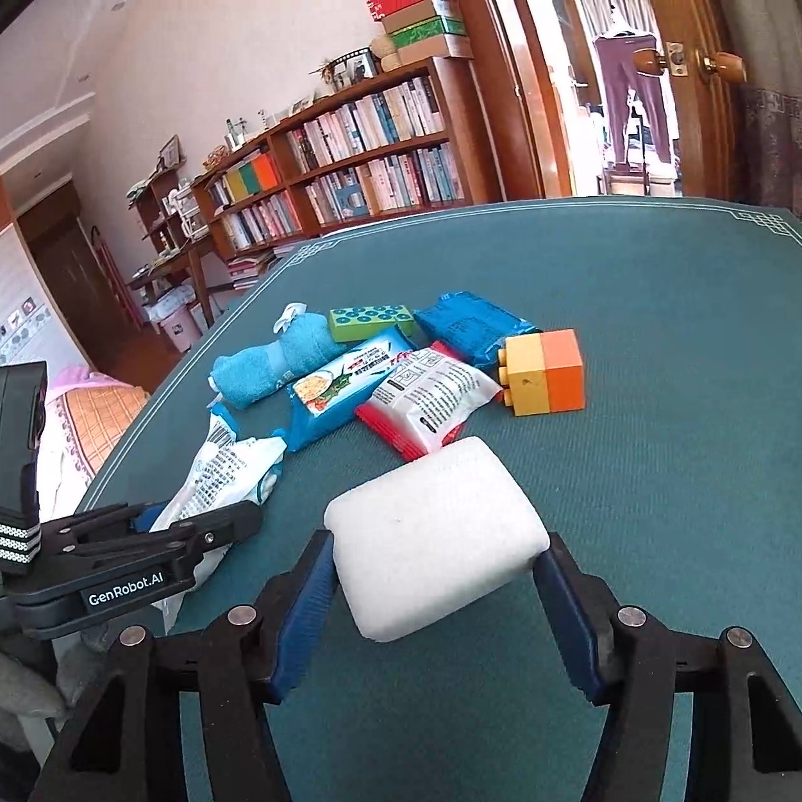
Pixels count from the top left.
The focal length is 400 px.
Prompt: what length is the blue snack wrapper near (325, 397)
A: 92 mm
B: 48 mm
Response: A: 92 mm

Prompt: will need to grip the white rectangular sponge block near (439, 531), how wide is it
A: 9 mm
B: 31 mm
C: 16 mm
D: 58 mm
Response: D: 58 mm

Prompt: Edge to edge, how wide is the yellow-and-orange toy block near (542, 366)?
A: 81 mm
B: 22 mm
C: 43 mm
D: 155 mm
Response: C: 43 mm

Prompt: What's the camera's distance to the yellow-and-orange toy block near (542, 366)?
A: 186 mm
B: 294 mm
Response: A: 186 mm

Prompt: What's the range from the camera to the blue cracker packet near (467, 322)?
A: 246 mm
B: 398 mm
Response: A: 246 mm

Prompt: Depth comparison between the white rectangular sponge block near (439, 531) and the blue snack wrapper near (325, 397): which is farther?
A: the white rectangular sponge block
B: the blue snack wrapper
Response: B: the blue snack wrapper

